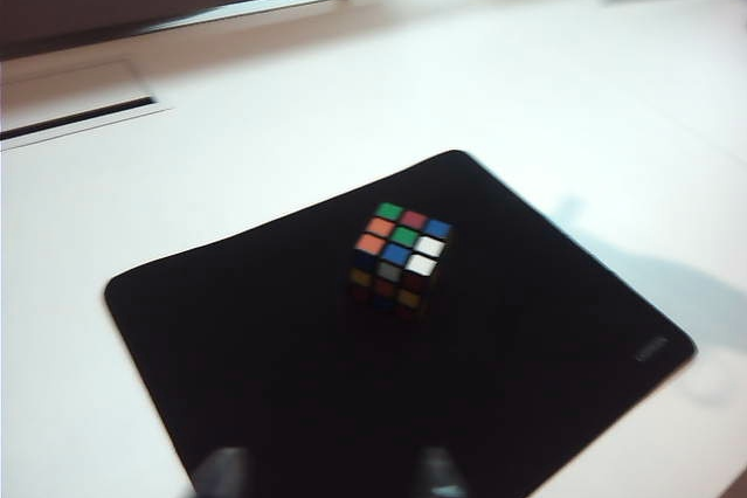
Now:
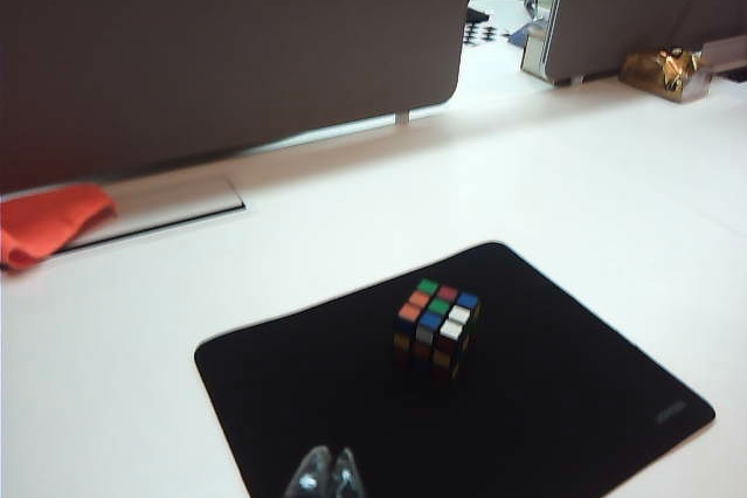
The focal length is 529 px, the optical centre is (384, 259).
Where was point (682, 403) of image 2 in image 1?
[663, 339]
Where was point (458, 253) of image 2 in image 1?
[418, 164]
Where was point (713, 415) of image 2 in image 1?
[694, 351]
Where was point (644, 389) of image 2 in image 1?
[623, 323]
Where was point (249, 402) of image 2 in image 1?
[176, 356]
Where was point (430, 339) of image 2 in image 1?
[396, 274]
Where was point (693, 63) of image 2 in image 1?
out of view
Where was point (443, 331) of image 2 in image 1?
[411, 265]
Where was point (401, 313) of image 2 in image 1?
[359, 245]
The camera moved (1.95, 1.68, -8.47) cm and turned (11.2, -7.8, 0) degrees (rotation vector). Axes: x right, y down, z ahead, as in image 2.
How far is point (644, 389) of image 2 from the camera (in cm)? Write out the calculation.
Same point in image 1: (623, 323)
Lens distortion: small
Corrected for the turn = (623, 323) rotated by (-11.2, 7.8, 0) degrees = (730, 442)
Shift in x = 730 − 644 = 86 px
Pixels from centre = 730 − 384 = 346 px
Depth = (focal length × move right − pixels from centre × move ahead) ÷ shift = (529 × 1.95 − 346 × (-8.47)) ÷ 86 = (1031.55 − (-2930.62)) ÷ 86 = 3962.17 ÷ 86 = 46.1 cm
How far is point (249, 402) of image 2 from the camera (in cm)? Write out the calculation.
Same point in image 1: (176, 356)
Lens distortion: small
Corrected for the turn = (176, 356) rotated by (-11.2, 7.8, 0) degrees = (246, 462)
Shift in y = 462 − 402 = 60 px
Pixels from centre = 462 − 259 = 203 px
Depth = (focal length × move down − pixels from centre × move ahead) ÷ shift = (529 × 1.68 − 203 × (-8.47)) ÷ 60 = (888.72 − (-1719.41)) ÷ 60 = 2608.13 ÷ 60 = 43.5 cm
